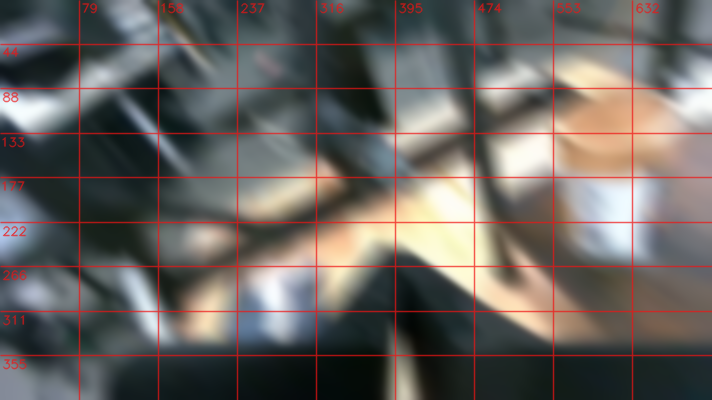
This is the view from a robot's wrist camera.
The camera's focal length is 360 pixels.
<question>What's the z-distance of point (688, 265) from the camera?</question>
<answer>Roughly 23.6 cm.</answer>
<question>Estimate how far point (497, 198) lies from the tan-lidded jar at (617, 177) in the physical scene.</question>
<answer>Roughly 11.8 cm.</answer>
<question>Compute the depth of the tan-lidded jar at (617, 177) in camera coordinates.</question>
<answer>Roughly 20.8 cm.</answer>
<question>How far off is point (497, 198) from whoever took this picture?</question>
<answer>Roughly 32.2 cm.</answer>
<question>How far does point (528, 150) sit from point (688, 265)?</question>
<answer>Roughly 33.2 cm.</answer>
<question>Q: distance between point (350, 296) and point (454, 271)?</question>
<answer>Roughly 38.8 cm.</answer>
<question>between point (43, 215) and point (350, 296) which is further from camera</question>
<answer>Point (43, 215).</answer>
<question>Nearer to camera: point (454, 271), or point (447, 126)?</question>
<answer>Point (454, 271).</answer>
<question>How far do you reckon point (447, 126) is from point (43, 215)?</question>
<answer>Roughly 63.0 cm.</answer>
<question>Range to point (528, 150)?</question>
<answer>Roughly 54.3 cm.</answer>
